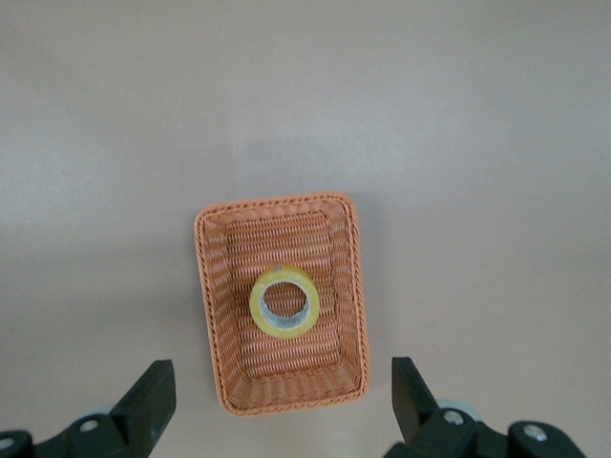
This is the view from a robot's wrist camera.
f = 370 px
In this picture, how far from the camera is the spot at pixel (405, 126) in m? Roughly 0.608 meters
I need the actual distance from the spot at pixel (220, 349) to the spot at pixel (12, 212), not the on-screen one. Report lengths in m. Roughly 0.405 meters
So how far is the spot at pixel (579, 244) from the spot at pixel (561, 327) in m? Roughly 0.152 meters
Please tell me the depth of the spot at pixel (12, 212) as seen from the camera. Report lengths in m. Roughly 0.595 meters
